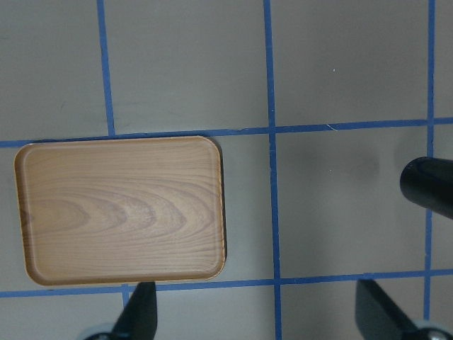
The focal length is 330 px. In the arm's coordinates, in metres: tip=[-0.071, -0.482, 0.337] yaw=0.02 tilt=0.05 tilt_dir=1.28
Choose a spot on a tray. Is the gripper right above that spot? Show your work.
Tray: pixel (122, 210)
Going straight down, the gripper lands at: (234, 194)
Error right in the picture ≈ -0.175 m
Error up in the picture ≈ -0.021 m
Picture right, in the arm's axes = (cos(yaw), sin(yaw)) = (cos(0.02), sin(0.02)) = (1.000, 0.020)
Picture up, in the arm's axes = (-sin(yaw), cos(yaw)) = (-0.020, 1.000)
Move = error right × picture right + error up × picture up = -0.175 × (1.000, 0.020) + (-0.021) × (-0.020, 1.000) = (-0.175, -0.025) m
New position = tip + move = (-0.071, -0.482) + (-0.175, -0.025) = (-0.246, -0.507) m
Length of the move = √((-0.175)² + (-0.025)²) = 0.177 m
Lined up (within 0.02 m)? 0.177 ≥ 0.02, so no
